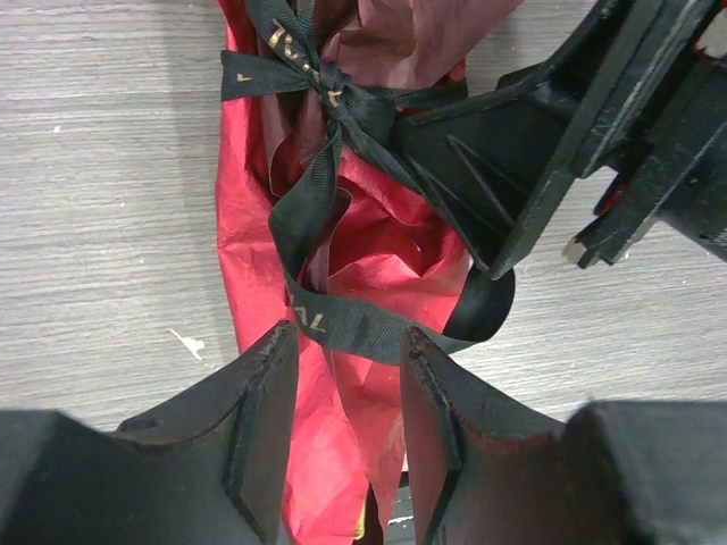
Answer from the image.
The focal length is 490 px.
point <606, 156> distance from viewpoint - 14 centimetres
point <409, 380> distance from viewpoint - 11 centimetres
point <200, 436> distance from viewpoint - 6 centimetres
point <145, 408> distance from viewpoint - 27 centimetres
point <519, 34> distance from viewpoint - 27 centimetres
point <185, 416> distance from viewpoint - 8 centimetres
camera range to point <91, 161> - 24 centimetres
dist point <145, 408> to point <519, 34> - 29 centimetres
